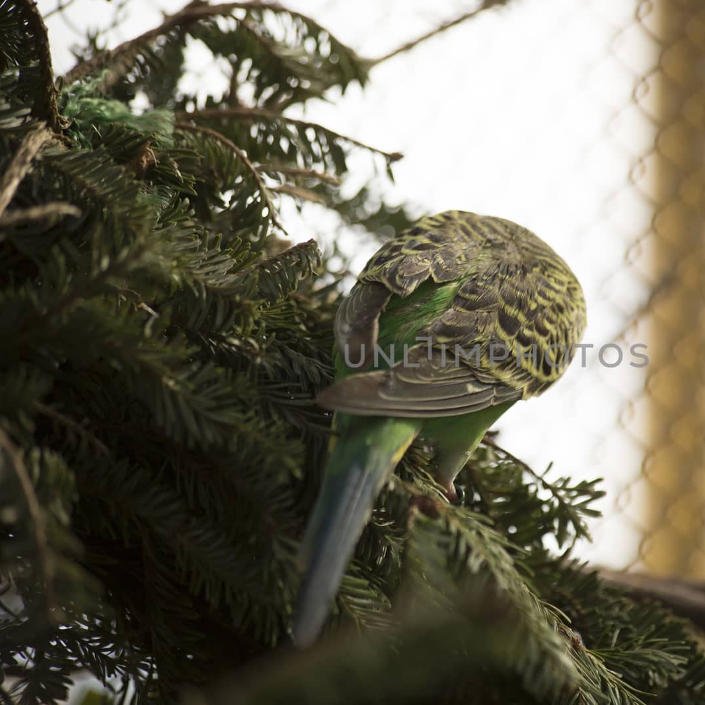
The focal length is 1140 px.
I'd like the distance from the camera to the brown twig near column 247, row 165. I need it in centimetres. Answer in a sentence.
That's 40.1 centimeters.

